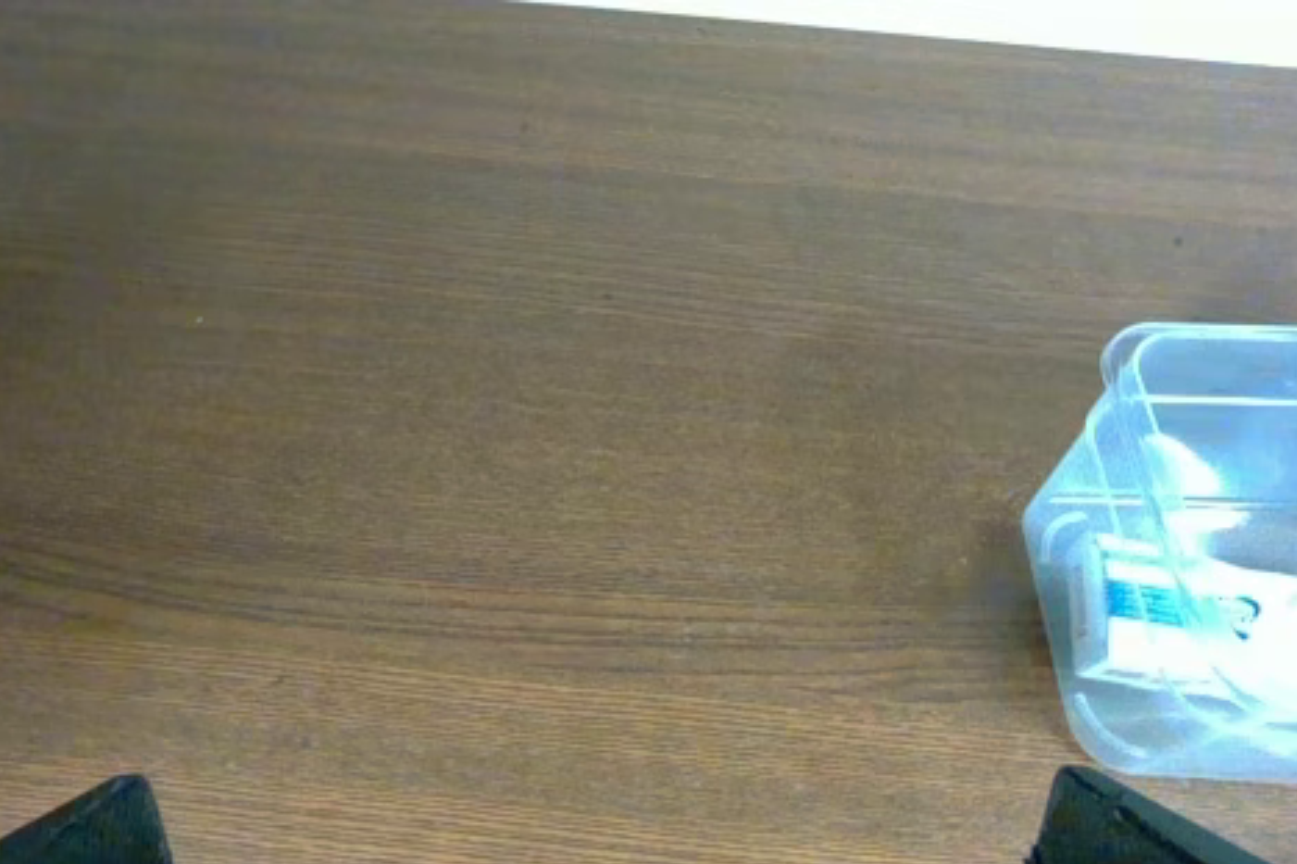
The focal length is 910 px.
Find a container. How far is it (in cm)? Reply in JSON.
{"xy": [1270, 470], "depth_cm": 36.1}
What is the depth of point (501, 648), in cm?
33.3
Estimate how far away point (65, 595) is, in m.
0.336
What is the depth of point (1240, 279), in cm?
45.1
